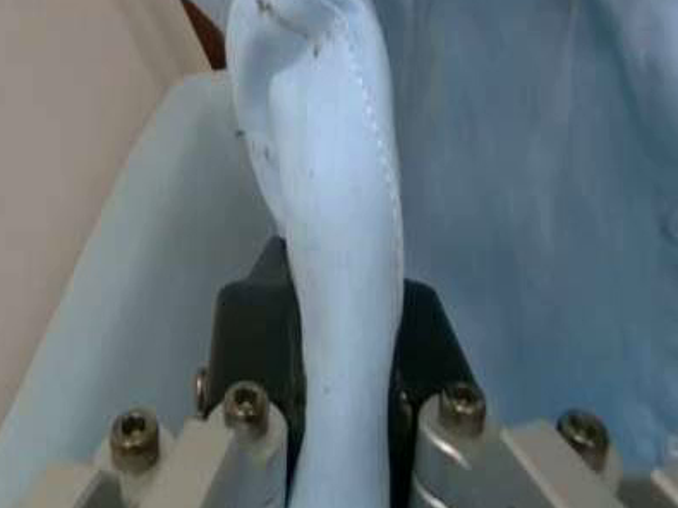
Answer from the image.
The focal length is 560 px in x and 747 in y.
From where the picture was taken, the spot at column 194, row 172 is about 76.3 centimeters away.
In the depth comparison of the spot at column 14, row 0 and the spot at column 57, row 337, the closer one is the spot at column 57, row 337.
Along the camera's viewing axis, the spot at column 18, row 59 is 67.0 centimeters out.
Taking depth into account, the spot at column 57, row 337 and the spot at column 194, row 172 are 26.7 centimeters apart.
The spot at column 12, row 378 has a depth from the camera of 59.0 centimeters.
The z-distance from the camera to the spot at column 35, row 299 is 63.5 centimeters.
